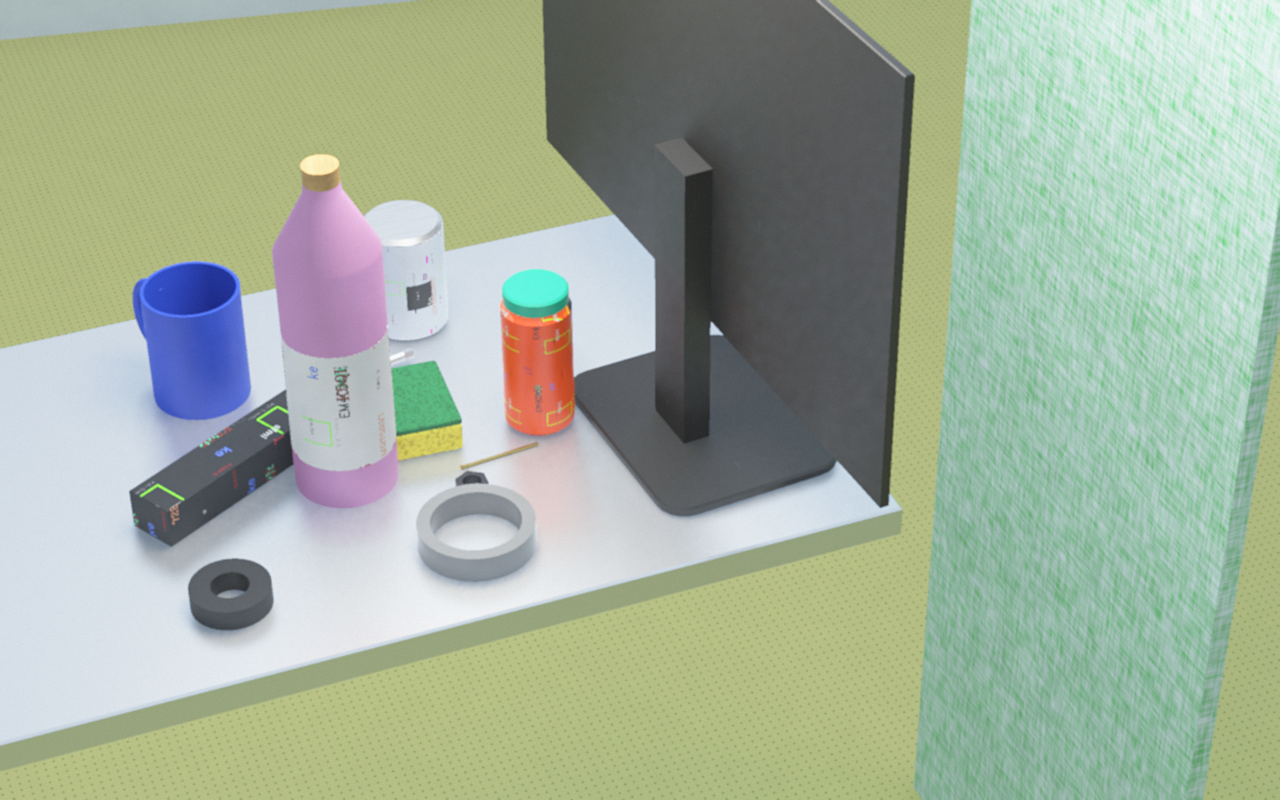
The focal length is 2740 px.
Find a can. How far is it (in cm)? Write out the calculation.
Location: (412, 268)
Endpoints: (399, 201), (427, 336)
Apparent size = √((427 - 399)² + (336 - 201)²) = 138 px
True size ≈ 12.5 cm
Depth = focal length × true size / apparent size = 2740 × 12.5 / 138 = 248.2 cm
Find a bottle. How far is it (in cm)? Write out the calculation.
Location: (335, 345)
Endpoints: (280, 335), (387, 327)
Apparent size = √((387 - 280)² + (335 - 327)²) = 107 px
True size ≈ 8.7 cm
Depth = focal length × true size / apparent size = 2740 × 8.7 / 107 = 222.8 cm
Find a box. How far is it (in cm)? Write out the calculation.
Location: (215, 474)
Endpoints: (137, 527), (289, 426)
Apparent size = √((289 - 137)² + (527 - 426)²) = 182 px
True size ≈ 15.6 cm
Depth = focal length × true size / apparent size = 2740 × 15.6 / 182 = 234.9 cm
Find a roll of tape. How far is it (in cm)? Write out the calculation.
Location: (234, 607)
Endpoints: (189, 598), (272, 589)
Apparent size = √((272 - 189)² + (598 - 589)²) = 83 px
True size ≈ 6.6 cm
Depth = focal length × true size / apparent size = 2740 × 6.6 / 83 = 217.9 cm
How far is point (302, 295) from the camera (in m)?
2.179
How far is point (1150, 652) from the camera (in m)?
2.657
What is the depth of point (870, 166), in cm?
195.3
